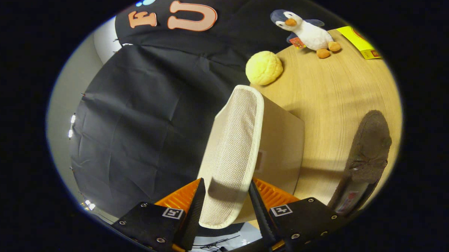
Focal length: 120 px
For this image, determine the depth of the yellow ball at x=263, y=68. I need it in millimeters. Format: JSON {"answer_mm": 387}
Need the closer of the spot at x=141, y=119 and the spot at x=225, y=79 to the camera. Format: JSON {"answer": "spot at x=141, y=119"}
How far does the spot at x=197, y=49 lie from the point of view of this shot in millimeters? Format: JSON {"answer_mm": 748}
Figure out the depth difference between the spot at x=134, y=101 and the closer spot at x=251, y=40
I need it in millimeters. Format: JSON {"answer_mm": 143}
The spot at x=164, y=153 — depth in millimeters? Format: JSON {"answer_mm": 725}
So how far away from us is the spot at x=127, y=166 in this picture in millimeters? Format: JSON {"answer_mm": 610}
If you measured straight from the spot at x=251, y=40 to the spot at x=141, y=119 with a ruler, what would you get in millimeters? Format: JSON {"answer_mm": 920}
